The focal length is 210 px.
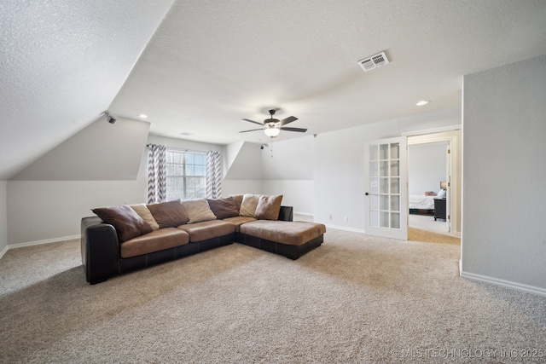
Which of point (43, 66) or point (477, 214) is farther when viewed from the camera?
point (477, 214)

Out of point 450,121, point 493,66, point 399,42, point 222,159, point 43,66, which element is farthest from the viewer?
point 222,159

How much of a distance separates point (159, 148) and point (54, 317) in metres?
4.21

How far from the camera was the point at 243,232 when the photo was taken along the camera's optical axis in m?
3.67

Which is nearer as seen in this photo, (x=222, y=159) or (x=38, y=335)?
(x=38, y=335)

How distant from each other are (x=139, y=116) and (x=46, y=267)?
2658 millimetres

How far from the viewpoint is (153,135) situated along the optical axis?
5.29 metres

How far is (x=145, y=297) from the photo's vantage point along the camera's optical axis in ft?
6.78

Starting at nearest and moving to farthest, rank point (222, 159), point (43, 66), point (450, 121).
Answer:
point (43, 66) → point (450, 121) → point (222, 159)

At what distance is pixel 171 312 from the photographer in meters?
1.83

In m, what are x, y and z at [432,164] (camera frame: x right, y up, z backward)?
(6.09, 0.68, -7.88)

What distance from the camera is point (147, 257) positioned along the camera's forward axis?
2738 mm

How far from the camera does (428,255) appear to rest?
10.4 feet

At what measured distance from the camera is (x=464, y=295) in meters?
2.07

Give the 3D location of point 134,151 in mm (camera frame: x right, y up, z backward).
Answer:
(-2988, 662, -4461)

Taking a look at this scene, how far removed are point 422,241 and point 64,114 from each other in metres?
5.82

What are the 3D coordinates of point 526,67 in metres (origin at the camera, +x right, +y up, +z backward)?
(2.64, 1.19, -2.15)

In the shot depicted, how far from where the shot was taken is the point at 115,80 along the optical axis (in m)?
2.28

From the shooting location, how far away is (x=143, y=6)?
1.35 meters

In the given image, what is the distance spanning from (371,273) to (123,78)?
12.2 ft

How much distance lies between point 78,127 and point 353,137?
518cm

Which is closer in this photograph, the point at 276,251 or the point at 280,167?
the point at 276,251

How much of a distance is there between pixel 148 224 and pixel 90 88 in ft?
6.15
